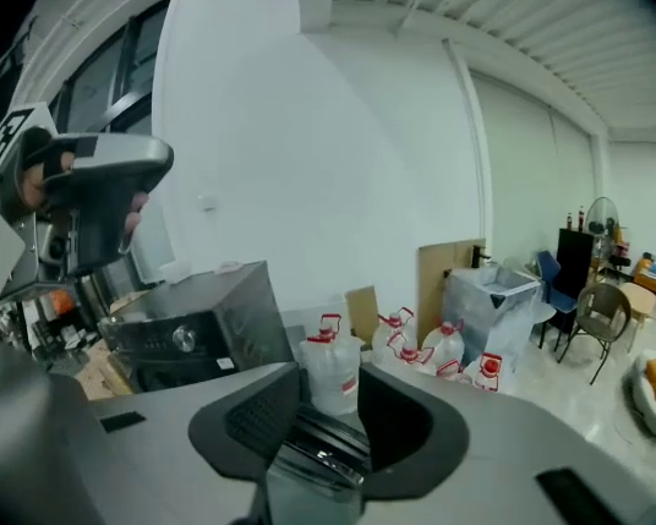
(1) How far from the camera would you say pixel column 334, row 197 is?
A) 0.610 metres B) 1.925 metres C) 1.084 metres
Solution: C) 1.084 metres
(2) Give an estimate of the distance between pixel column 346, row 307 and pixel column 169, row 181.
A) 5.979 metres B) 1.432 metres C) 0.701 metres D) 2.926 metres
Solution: B) 1.432 metres
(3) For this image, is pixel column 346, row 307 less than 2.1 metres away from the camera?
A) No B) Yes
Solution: B) Yes
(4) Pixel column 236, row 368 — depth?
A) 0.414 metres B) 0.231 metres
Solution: A) 0.414 metres
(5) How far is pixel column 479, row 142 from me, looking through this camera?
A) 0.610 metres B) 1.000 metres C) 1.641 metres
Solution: B) 1.000 metres
